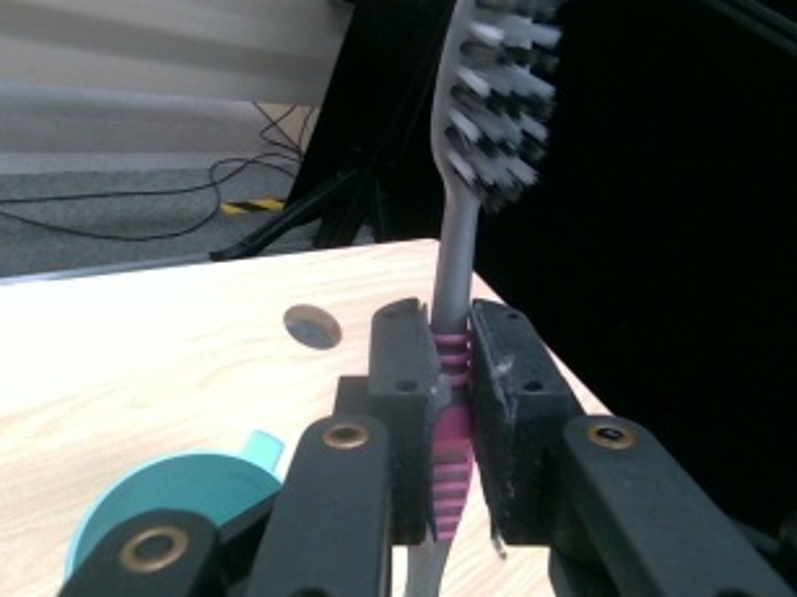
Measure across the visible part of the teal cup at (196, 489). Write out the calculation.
Physical size ≈ 7.7 cm
Endpoints: (79, 528), (276, 463)
Apparent size = √((276 - 79)² + (528 - 463)²) = 207 px
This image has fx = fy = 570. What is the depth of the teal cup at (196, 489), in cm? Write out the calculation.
Depth = focal length × physical size / apparent size = 570 × 7.7 / 207 = 21.2 cm
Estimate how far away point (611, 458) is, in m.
0.07
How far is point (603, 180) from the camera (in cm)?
115.0
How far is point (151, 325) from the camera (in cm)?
38.8
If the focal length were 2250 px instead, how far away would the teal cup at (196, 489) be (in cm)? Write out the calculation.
Depth = focal length × physical size / apparent size = 2250 × 7.7 / 207 = 83.7 cm
